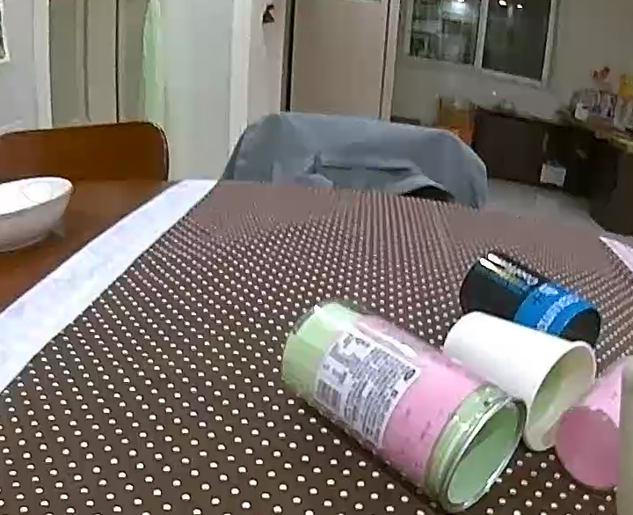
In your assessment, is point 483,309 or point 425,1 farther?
point 425,1

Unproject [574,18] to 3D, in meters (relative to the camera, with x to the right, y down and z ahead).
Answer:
(2.390, -2.442, 4.429)

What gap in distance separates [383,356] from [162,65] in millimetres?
2297

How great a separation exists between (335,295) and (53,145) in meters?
0.805

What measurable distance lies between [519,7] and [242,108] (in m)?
3.536

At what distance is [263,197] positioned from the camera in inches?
30.09

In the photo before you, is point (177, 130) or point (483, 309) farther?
point (177, 130)

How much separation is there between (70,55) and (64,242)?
1975mm

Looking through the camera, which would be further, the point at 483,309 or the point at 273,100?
the point at 273,100

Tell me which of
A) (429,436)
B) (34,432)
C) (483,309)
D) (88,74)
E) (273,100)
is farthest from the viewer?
(273,100)

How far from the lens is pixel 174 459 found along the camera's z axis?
274 millimetres

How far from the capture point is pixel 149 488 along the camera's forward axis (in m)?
0.253

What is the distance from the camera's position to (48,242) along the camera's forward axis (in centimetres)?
58.4

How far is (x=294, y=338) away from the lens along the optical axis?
308 millimetres

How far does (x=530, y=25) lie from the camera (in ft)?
14.968

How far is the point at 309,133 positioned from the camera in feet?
3.453

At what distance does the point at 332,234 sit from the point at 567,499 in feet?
1.390

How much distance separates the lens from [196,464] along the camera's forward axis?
10.72 inches

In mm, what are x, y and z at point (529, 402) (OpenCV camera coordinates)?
(121, 77, 280)

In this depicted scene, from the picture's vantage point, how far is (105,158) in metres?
0.987

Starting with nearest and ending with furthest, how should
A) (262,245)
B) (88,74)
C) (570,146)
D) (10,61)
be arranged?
1. (262,245)
2. (10,61)
3. (88,74)
4. (570,146)

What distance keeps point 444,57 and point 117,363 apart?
16.516 feet

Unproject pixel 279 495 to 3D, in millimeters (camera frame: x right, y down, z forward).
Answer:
(-19, 120, 257)
